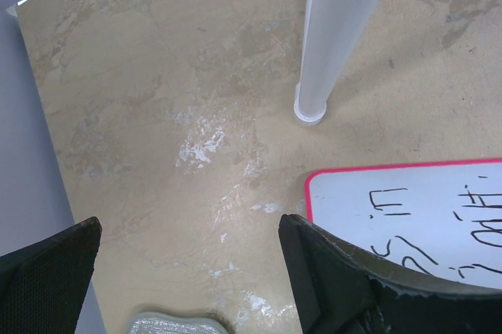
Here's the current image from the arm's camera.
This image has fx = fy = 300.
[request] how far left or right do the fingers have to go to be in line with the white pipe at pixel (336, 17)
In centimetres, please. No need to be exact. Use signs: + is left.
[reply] -6
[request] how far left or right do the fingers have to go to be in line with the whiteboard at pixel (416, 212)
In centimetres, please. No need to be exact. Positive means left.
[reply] -24
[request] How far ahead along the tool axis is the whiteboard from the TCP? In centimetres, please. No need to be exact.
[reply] 10
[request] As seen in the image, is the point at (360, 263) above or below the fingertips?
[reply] below
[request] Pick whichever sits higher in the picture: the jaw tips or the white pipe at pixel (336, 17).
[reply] the white pipe at pixel (336, 17)
